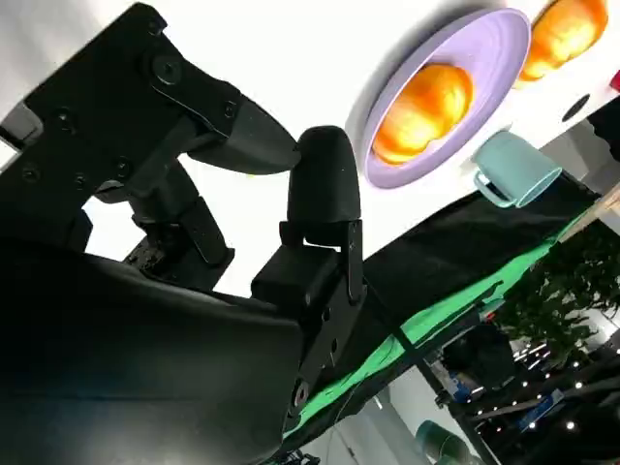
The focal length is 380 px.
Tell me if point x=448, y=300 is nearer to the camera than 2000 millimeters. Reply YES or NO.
YES
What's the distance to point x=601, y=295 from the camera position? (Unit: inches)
about 130.6 inches
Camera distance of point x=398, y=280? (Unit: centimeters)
about 100.1 centimeters
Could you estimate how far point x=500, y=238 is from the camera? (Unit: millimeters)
about 1020 millimeters
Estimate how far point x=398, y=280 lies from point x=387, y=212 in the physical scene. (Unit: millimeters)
about 505 millimeters
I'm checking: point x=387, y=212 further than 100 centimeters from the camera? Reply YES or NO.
NO
